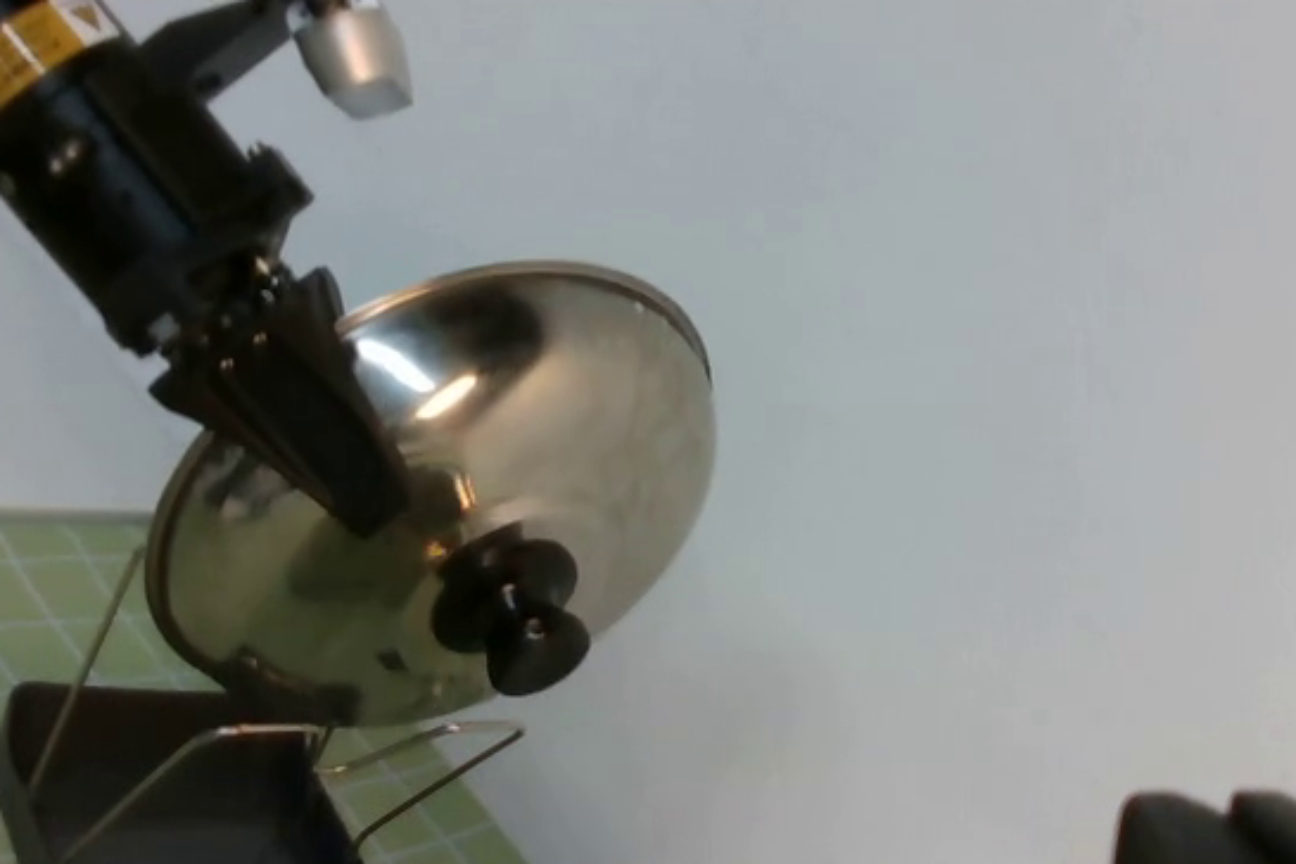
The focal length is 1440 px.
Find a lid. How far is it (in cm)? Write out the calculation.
Pixel: (542, 395)
Opposite edges: (224, 685), (679, 311)
Size in the image = sqrt((679 - 224)^2 + (685 - 311)^2) = 589 px
Actual size: about 18.6 cm
Distance = focal length * actual size / size in the image = 1440 * 18.6 / 589 = 45.5 cm
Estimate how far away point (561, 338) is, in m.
0.43
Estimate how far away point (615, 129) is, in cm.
71.6
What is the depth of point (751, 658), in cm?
68.3
